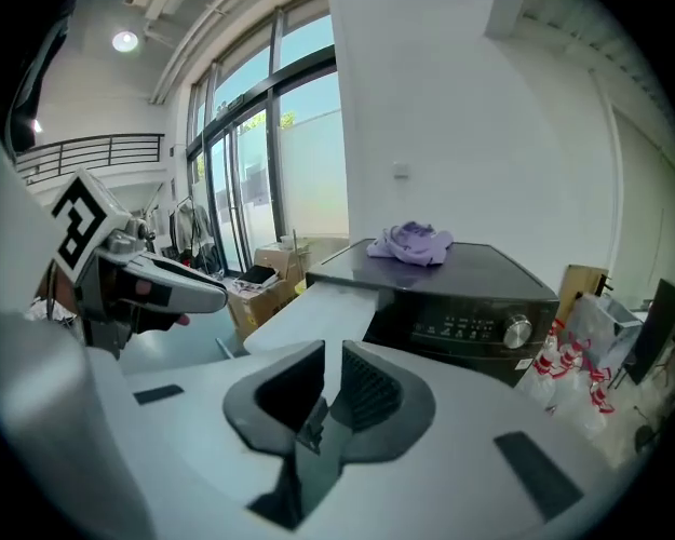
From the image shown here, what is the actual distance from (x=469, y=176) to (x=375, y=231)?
0.699 metres

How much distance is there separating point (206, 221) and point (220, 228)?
0.320 m

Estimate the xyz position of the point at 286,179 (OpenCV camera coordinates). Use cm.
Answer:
(-55.2, -97.8, 157.9)

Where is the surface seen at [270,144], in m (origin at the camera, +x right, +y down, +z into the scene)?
(-0.751, -1.405, 1.456)

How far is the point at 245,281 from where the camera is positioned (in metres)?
1.230

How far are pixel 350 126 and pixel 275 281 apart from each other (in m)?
1.259

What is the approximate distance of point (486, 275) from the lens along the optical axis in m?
0.297

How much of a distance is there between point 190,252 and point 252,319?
2266mm

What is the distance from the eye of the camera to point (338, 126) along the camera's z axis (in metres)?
1.180

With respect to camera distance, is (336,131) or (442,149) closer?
(442,149)

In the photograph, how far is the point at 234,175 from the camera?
6.020 ft

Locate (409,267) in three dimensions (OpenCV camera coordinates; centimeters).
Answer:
(18.4, -0.6, 39.4)

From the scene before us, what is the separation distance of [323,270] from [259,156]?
2.045m

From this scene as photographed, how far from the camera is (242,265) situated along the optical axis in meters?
2.311

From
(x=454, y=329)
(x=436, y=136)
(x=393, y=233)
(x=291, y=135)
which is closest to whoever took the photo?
(x=454, y=329)

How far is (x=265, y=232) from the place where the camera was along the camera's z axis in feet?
6.431

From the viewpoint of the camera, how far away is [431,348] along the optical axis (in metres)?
0.293

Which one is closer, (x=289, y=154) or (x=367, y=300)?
(x=367, y=300)

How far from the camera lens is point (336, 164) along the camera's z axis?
130.1cm

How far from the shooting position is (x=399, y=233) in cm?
43.0

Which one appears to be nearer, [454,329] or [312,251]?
[454,329]

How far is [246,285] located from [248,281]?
6.1cm

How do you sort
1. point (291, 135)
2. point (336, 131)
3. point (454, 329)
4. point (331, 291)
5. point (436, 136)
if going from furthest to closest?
point (291, 135) > point (336, 131) > point (436, 136) > point (331, 291) > point (454, 329)
